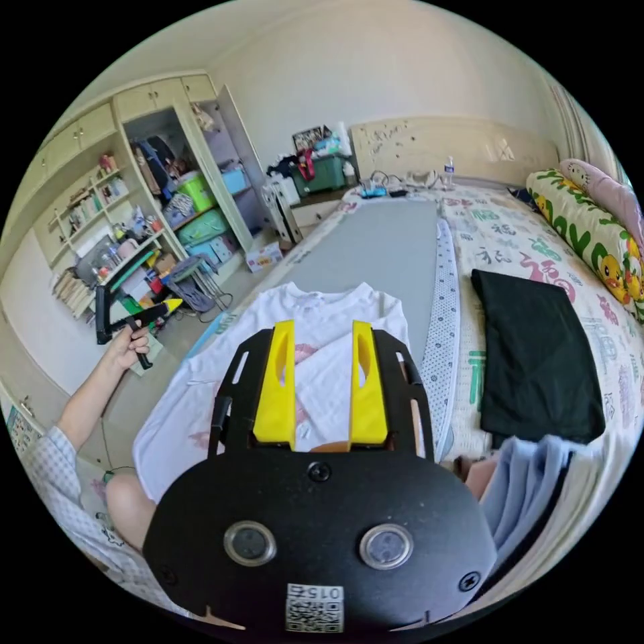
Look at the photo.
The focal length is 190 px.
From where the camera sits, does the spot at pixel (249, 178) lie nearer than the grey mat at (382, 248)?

No

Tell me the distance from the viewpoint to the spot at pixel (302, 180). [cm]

219.0

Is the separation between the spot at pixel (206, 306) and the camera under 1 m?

No

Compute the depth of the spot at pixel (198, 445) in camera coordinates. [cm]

41.8

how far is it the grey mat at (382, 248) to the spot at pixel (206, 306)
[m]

2.583

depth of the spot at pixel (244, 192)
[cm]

294.2

